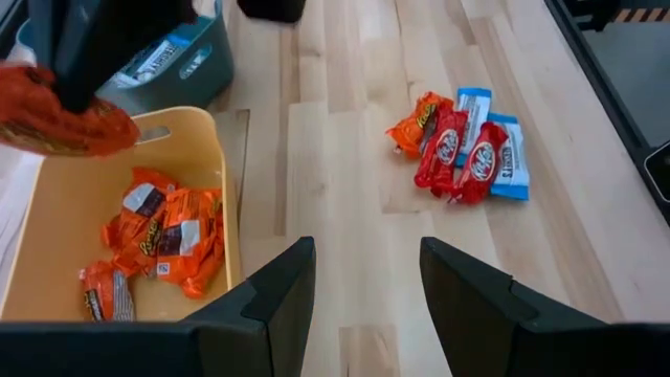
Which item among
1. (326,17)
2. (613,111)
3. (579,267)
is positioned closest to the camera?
(579,267)

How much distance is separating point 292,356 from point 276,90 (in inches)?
13.89

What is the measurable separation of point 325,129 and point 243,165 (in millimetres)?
92

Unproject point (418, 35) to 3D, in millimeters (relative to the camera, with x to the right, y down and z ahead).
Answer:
(97, -190, 410)

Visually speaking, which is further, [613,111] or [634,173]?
[613,111]

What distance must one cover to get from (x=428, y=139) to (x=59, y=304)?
329mm

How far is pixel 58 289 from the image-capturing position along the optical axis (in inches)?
9.83

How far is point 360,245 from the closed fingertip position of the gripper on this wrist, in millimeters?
186

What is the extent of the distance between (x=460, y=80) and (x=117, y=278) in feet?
1.25

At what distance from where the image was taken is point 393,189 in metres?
0.32

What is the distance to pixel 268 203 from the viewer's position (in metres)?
0.32

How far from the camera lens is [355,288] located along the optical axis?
0.28m

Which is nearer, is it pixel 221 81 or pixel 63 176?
pixel 63 176

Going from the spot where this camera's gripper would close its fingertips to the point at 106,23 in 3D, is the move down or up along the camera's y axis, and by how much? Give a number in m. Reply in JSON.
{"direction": "up", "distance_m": 0.096}

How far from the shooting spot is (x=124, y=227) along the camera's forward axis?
0.30m

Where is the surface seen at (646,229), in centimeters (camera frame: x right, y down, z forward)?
(25.2, 3.1, 27.4)

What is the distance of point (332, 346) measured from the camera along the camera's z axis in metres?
0.26

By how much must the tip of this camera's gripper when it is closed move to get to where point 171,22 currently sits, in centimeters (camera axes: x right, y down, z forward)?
(-9.9, -10.9, 7.0)

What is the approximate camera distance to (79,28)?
0.15 m

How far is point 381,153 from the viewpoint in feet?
1.10

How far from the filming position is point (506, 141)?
0.31 m

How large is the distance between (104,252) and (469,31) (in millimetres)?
454

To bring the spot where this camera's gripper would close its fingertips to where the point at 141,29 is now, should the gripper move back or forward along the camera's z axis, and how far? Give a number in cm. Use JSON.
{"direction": "forward", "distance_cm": 6.1}

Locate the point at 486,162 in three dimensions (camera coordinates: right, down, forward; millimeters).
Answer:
(127, -25, 291)

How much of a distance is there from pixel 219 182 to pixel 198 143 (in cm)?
4.2

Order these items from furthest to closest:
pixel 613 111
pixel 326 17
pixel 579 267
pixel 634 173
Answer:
pixel 326 17
pixel 613 111
pixel 634 173
pixel 579 267

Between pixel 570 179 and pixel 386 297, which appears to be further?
pixel 570 179
